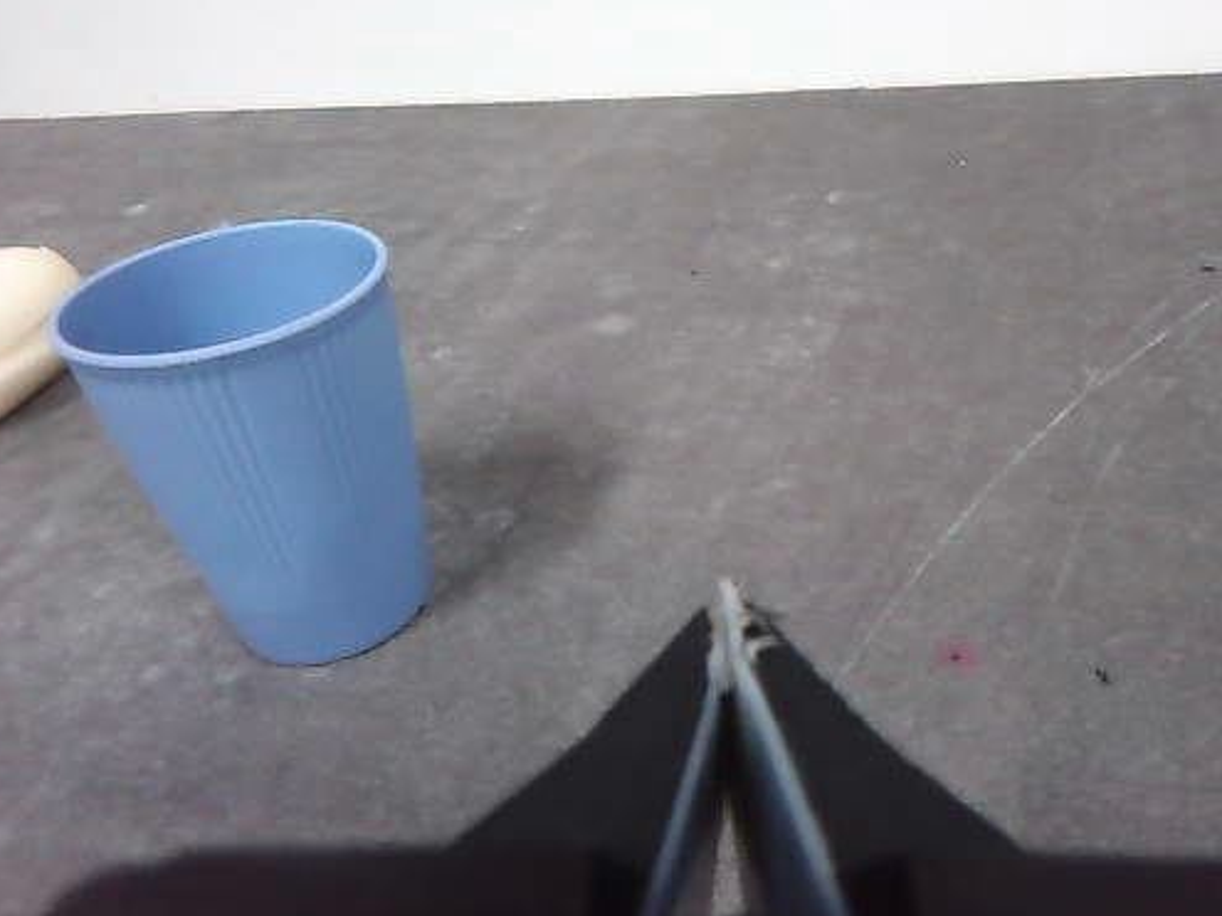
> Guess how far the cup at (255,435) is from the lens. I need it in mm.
266 millimetres
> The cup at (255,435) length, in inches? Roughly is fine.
5 inches
